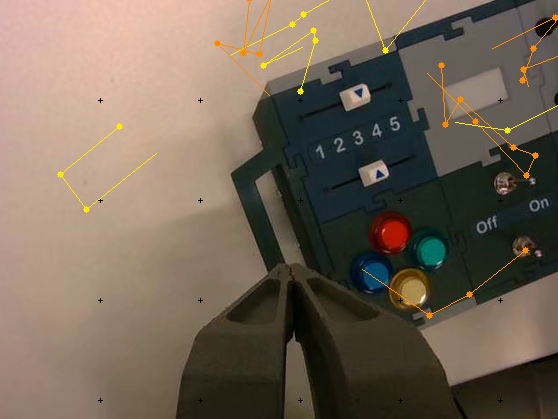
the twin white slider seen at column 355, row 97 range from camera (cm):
26.2
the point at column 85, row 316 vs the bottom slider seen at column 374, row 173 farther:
point at column 85, row 316
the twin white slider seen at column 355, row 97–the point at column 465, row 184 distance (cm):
11.3
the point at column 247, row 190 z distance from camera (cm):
27.3
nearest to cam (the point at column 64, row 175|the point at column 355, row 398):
point at column 355, row 398
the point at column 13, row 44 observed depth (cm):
32.2
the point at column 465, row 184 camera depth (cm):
29.5
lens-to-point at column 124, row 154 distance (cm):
34.2
